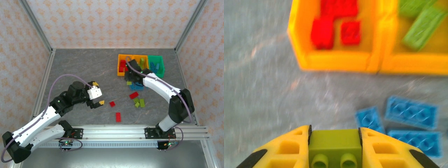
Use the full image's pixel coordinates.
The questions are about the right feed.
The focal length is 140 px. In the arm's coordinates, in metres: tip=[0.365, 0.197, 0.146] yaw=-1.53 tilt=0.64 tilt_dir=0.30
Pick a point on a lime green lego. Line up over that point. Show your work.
Lime green lego: pixel (335, 148)
Spot straight below the gripper: (337, 134)
Gap right in the image ≈ 0.004 m
Gap up in the image ≈ -0.002 m
Image right, in the arm's axes = (cos(yaw), sin(yaw)) = (cos(-1.53), sin(-1.53)) = (0.041, -0.999)
Image up, in the arm's axes = (-sin(yaw), cos(yaw)) = (0.999, 0.041)
Move = gap right * image right + gap up * image up = 0.004 * (0.041, -0.999) + (-0.002) * (0.999, 0.041) = (-0.002, -0.004) m
Goal = tip + move = (0.365, 0.197) + (-0.002, -0.004) = (0.363, 0.193) m
Length of the move = sqrt((-0.002)^2 + (-0.004)^2) = 0.004 m
Already lined up (within 0.02 m)? 0.004 < 0.02, so yes
